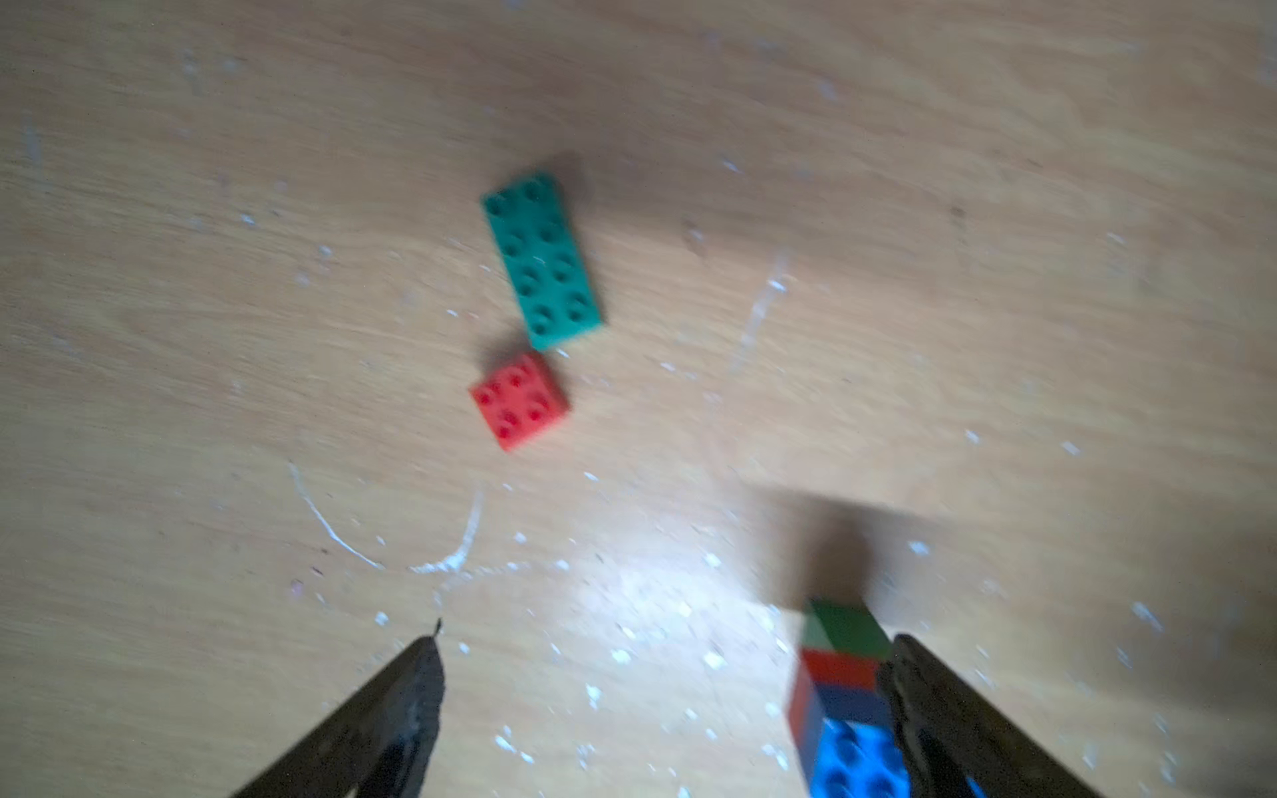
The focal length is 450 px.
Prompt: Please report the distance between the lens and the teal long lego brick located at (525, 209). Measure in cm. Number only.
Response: 18.9

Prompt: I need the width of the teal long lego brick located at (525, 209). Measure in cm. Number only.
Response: 3.2

